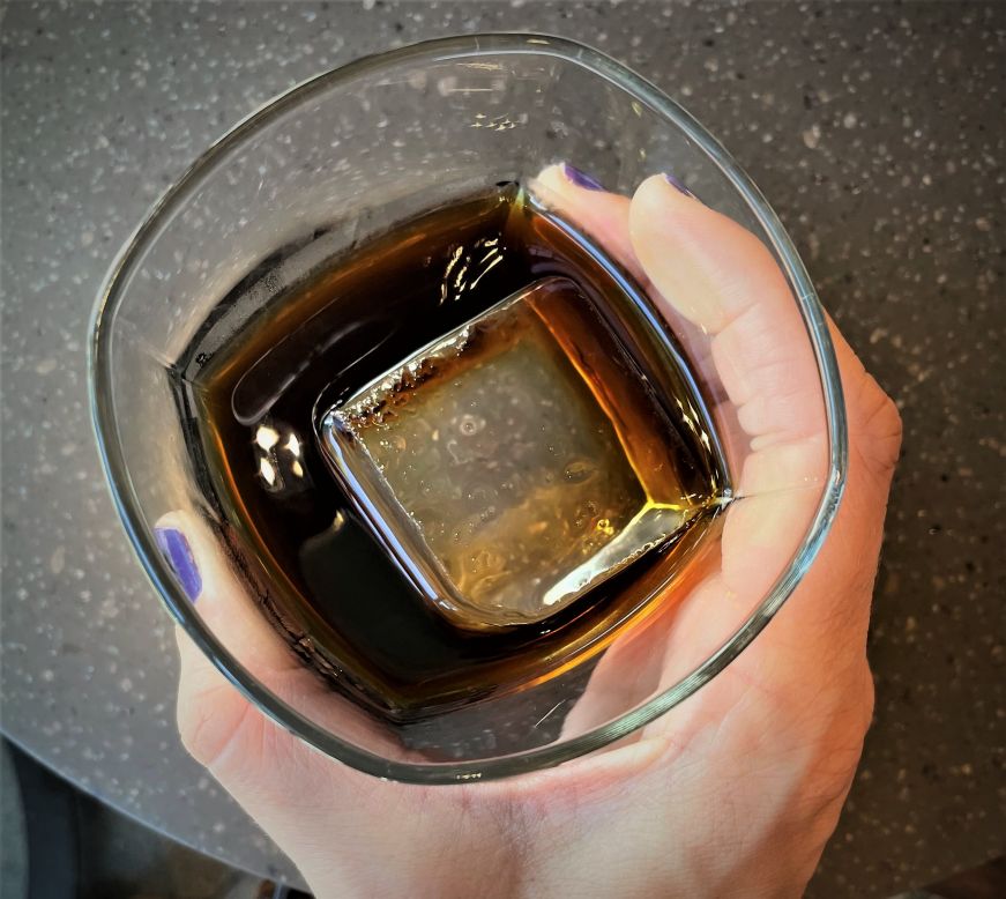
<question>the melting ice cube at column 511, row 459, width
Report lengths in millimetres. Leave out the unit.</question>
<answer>45</answer>
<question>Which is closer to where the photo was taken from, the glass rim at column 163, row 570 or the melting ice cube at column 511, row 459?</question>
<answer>glass rim</answer>
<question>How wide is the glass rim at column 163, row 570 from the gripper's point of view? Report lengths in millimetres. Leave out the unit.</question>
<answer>89</answer>
